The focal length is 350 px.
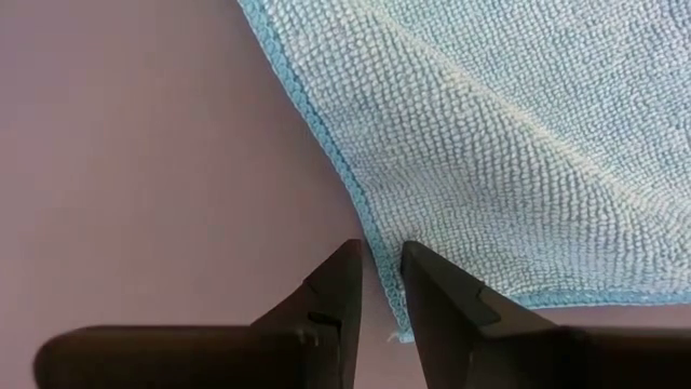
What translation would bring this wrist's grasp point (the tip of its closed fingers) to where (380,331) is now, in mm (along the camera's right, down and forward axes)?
(1, 27, 10)

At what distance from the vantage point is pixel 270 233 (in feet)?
0.39

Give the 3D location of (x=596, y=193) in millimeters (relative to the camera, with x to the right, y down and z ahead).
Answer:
(70, -1, 97)

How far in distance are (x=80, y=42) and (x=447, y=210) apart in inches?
5.00

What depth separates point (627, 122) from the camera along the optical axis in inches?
4.27

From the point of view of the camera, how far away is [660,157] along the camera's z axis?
4.29 inches

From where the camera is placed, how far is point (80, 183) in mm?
114

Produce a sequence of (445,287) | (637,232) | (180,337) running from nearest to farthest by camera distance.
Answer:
(180,337), (445,287), (637,232)

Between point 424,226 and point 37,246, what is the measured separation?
12.6cm

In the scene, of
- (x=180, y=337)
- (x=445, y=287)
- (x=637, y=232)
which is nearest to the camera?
(x=180, y=337)

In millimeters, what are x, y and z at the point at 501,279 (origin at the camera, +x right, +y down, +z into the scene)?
(49, 26, 111)

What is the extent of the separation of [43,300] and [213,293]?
0.06 meters

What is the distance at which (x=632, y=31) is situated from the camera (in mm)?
107

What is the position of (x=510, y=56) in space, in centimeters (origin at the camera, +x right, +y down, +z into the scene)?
(5.0, -4.3, 10.6)

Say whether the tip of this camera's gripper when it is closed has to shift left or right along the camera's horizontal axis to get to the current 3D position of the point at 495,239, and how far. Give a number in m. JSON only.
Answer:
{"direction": "right", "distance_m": 0.035}

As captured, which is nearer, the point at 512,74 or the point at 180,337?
the point at 180,337

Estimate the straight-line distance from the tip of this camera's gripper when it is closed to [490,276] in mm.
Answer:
36

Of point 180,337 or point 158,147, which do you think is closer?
point 180,337

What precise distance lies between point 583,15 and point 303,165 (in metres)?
0.10

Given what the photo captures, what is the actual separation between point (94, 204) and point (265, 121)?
63 millimetres

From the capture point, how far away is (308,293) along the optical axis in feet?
0.23

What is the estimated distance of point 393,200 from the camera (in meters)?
0.10

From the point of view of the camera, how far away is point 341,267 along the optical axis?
83mm

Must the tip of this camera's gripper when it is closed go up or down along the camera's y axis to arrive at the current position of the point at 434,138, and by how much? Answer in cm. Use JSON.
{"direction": "up", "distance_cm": 3.4}

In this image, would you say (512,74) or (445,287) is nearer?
(445,287)

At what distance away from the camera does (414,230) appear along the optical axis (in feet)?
0.35
